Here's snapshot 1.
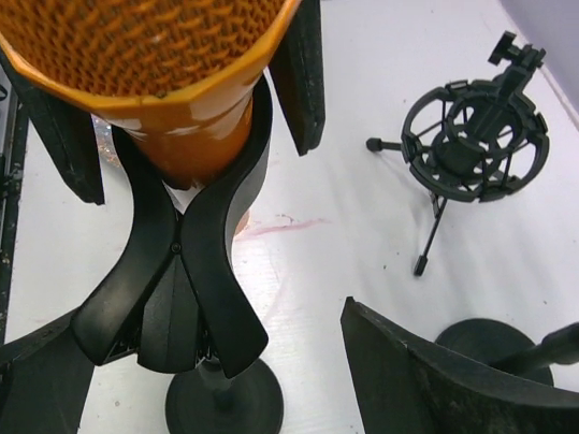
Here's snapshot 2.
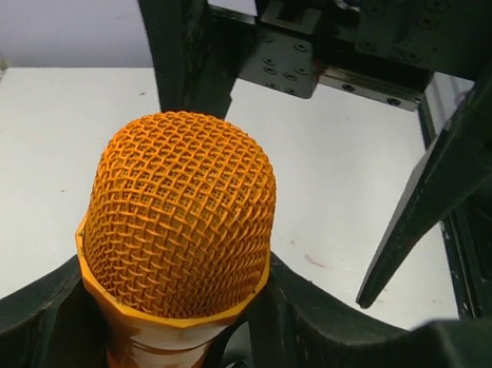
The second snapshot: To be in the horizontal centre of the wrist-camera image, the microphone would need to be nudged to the right.
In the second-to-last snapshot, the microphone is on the left.
